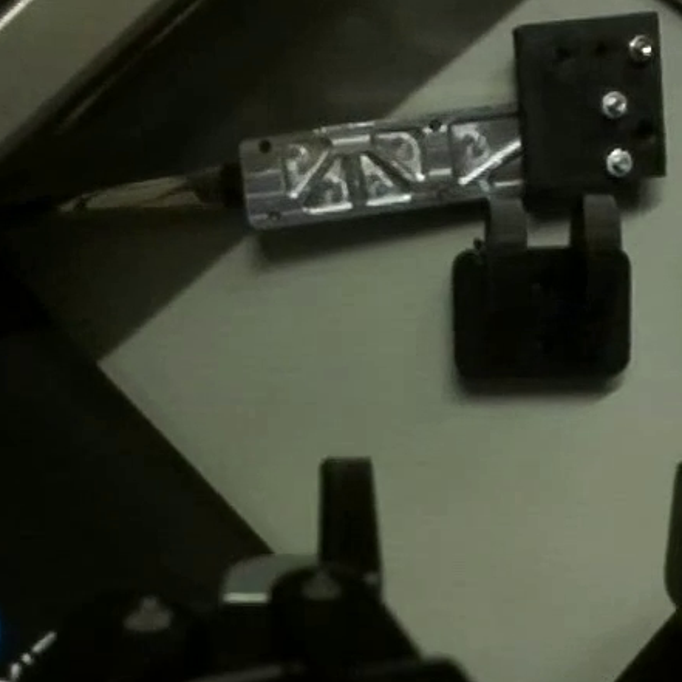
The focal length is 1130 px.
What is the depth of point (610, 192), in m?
0.264
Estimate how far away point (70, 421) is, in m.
0.252
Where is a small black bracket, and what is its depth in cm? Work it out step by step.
Location: (540, 296)
Endpoints: (453, 288), (630, 288)
Size in pixels = 630 - 453 = 177 px
Physical size ≈ 4.0 cm
Depth = focal length * physical size / size in pixels = 1130 * 4.0 / 177 = 25.5 cm
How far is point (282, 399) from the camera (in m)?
0.278
